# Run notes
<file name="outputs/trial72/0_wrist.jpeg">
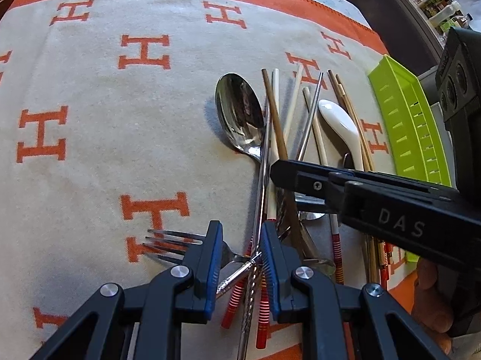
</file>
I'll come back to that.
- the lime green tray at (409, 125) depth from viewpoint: 240 mm.
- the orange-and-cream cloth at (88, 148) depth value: 143 mm.
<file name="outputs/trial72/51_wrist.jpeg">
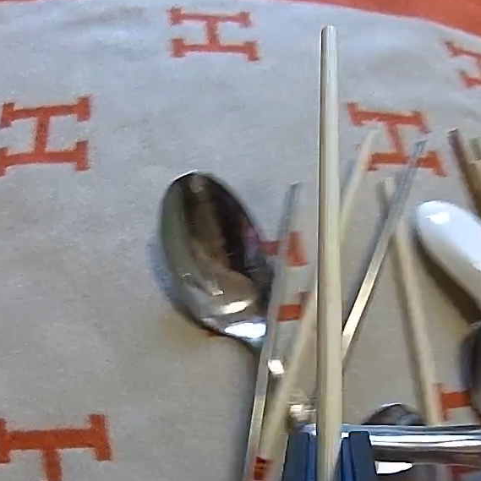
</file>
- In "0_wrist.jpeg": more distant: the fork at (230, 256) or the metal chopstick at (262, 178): The metal chopstick.
